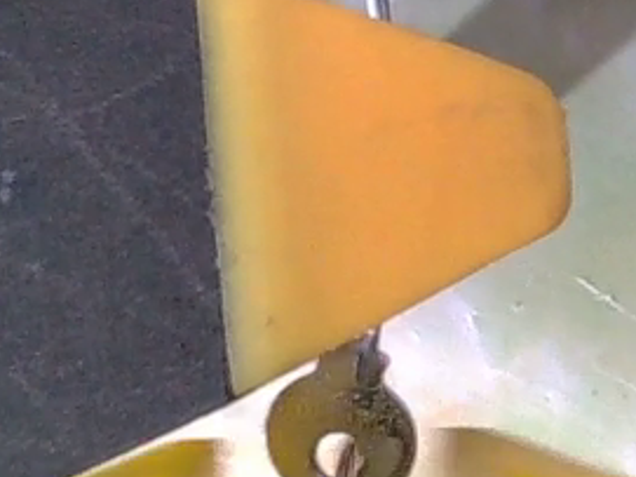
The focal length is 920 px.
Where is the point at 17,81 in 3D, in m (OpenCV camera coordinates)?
(-0.025, -0.013, 0.074)

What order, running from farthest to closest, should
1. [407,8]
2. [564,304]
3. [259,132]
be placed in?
[407,8] > [564,304] > [259,132]

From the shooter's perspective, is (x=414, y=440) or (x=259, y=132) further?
(x=414, y=440)

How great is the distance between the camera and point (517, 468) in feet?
0.27

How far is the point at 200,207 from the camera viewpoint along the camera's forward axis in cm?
7.1

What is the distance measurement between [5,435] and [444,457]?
1.59 inches

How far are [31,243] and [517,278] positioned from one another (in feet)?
0.43

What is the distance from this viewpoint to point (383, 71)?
0.07m

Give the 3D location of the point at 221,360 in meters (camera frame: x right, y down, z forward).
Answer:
(-0.007, 0.009, 0.071)

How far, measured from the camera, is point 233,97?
0.07 meters

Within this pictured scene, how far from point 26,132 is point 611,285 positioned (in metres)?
0.13

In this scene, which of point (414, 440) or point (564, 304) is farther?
point (564, 304)

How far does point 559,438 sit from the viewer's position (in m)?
0.18

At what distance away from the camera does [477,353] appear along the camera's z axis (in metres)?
0.19

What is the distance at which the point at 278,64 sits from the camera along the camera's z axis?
7.0 centimetres

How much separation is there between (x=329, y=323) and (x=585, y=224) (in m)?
0.12

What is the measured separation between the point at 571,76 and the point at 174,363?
0.14 m

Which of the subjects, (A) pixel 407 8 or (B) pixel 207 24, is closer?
(B) pixel 207 24

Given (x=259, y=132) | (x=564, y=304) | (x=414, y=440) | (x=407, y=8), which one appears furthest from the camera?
(x=407, y=8)

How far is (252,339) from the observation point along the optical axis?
2.77 inches

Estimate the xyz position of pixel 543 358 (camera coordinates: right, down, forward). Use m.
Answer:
(0.044, 0.023, 0.183)

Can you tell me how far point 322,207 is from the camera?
72 millimetres

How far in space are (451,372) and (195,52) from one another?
13.3cm
